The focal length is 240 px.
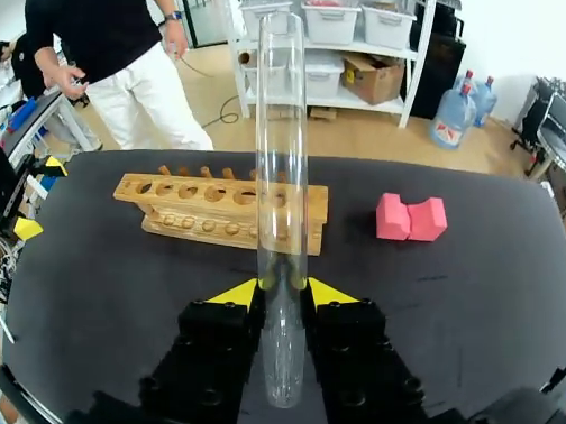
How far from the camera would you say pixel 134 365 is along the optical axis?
0.652ft

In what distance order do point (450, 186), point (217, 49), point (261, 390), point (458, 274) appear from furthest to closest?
point (217, 49) > point (450, 186) > point (458, 274) > point (261, 390)

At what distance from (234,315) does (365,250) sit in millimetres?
223

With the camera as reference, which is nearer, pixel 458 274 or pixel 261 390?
pixel 261 390

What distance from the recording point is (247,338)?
0.07m

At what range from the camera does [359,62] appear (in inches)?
45.96

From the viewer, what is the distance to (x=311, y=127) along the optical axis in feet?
4.96

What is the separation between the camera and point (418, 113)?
1.48 m

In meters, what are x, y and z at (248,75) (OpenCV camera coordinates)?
(-0.227, -0.873, 1.336)

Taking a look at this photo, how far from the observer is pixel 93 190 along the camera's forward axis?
34.3 cm

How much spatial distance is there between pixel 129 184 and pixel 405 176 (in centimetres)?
37.4

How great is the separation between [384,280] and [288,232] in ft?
0.66

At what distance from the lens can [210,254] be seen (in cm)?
27.6

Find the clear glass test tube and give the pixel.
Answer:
(282, 159)

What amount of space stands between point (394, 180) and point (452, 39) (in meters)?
1.51

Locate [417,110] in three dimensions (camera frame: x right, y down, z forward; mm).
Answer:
(1012, -752, 1462)

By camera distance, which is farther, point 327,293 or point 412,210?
point 412,210

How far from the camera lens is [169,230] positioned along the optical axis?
11.08 inches
